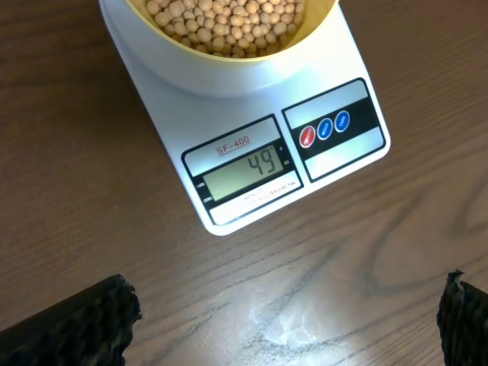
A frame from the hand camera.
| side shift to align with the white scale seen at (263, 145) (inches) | 0.7 to the left |
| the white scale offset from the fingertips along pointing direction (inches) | 5.6 |
